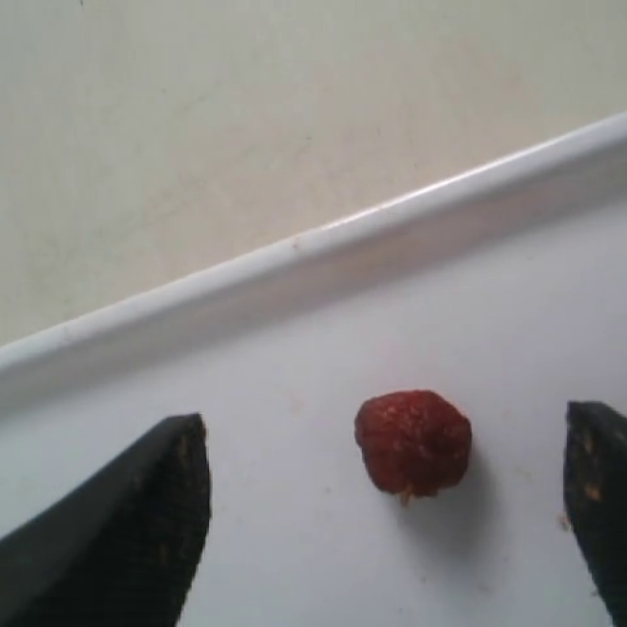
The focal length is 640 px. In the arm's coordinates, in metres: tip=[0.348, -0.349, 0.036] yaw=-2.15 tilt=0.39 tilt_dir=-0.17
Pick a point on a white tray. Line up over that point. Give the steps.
White tray: pixel (609, 264)
Going straight down, the gripper lands at: (400, 423)
Offset right in the picture ≈ 0.050 m
Offset up in the picture ≈ 0.037 m
Picture right, in the arm's axes = (cos(yaw), sin(yaw)) = (cos(-2.15), sin(-2.15)) = (-0.547, -0.837)
Picture up, in the arm's axes = (-sin(yaw), cos(yaw)) = (0.837, -0.547)
Move = offset right · picture right + offset up · picture up = 0.050 · (-0.547, -0.837) + 0.037 · (0.837, -0.547) = (0.004, -0.062) m
Goal = tip + move = (0.348, -0.349) + (0.004, -0.062) = (0.352, -0.411) m
Distance to move = √(0.004² + (-0.062)²) = 0.062 m
Lined up before the move (within 0.02 m)? 0.062 ≥ 0.02, so no
